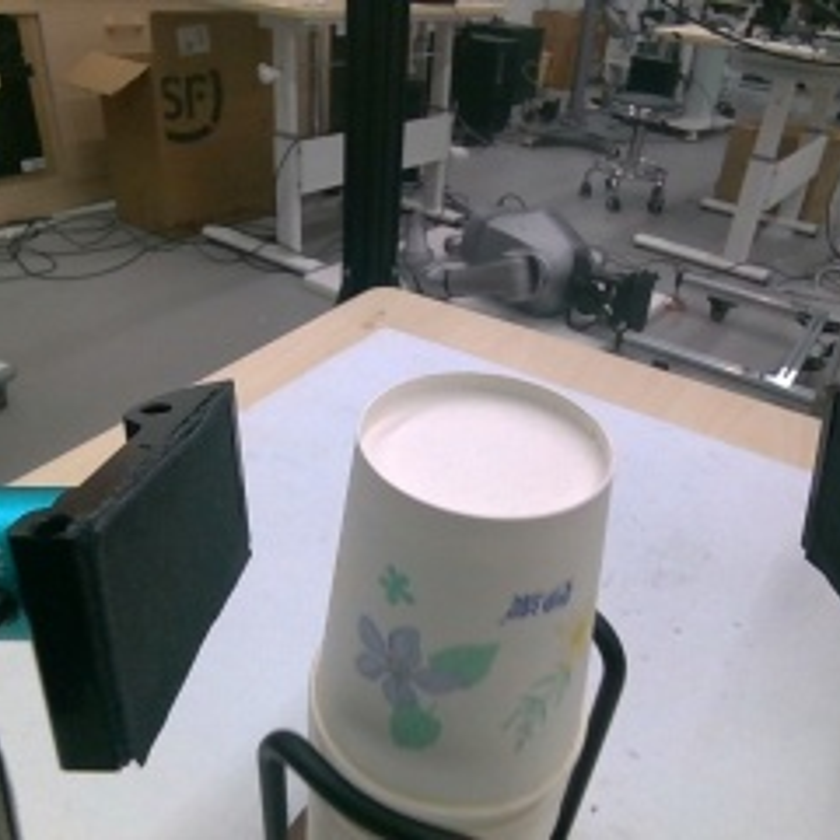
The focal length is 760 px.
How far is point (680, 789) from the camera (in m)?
0.309
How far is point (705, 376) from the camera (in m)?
1.954
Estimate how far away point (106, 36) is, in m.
2.429
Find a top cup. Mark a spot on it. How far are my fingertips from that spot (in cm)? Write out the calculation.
Where the fingertips would meet: pixel (523, 469), depth ≈ 11.4 cm
Top cup: pixel (477, 565), depth ≈ 13.9 cm
Forward = object depth − fingertip depth = 13.9 − 11.4 = 2.5 cm
Right of the fingertips ≈ -0.6 cm
Down from the fingertips ≈ 1.9 cm
Distance = √(forward² + right² + down²) = √(2.5² + (-0.6)² + 1.9²) = 3.2 cm
